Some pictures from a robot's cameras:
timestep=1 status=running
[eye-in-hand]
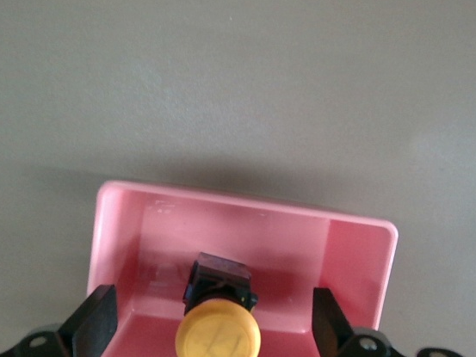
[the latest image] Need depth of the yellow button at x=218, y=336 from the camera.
Approximately 5.9 inches.

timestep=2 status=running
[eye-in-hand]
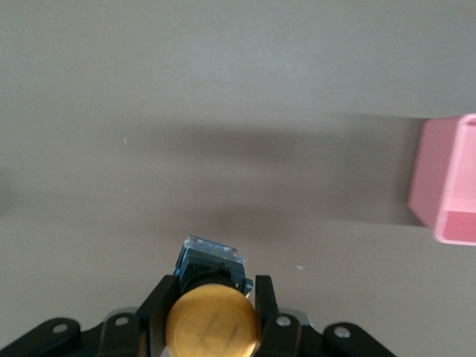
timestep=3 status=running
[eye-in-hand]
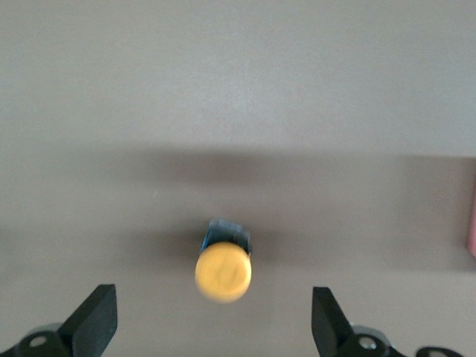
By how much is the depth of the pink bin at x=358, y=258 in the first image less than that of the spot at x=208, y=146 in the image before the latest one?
5.8 inches.

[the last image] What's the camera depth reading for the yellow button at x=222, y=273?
Approximately 9.0 inches.

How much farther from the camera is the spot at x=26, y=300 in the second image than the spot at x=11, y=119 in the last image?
4.1 inches.

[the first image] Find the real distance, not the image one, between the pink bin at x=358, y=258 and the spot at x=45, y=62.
Approximately 8.9 inches.

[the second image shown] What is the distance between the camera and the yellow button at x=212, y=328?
Approximately 5.3 inches.

